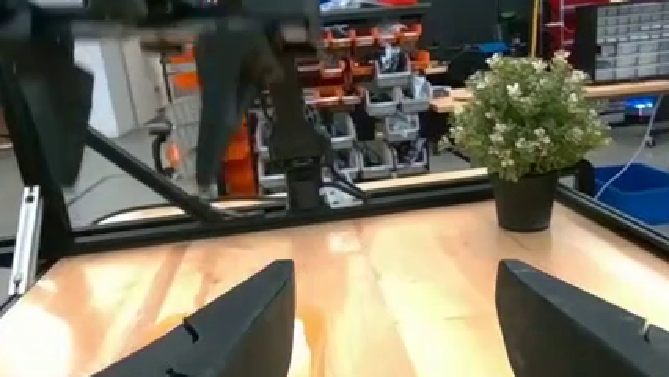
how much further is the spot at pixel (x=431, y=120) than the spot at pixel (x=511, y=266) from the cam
242 cm
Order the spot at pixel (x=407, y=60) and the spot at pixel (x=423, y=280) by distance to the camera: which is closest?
the spot at pixel (x=423, y=280)
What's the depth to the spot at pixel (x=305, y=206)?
76 cm
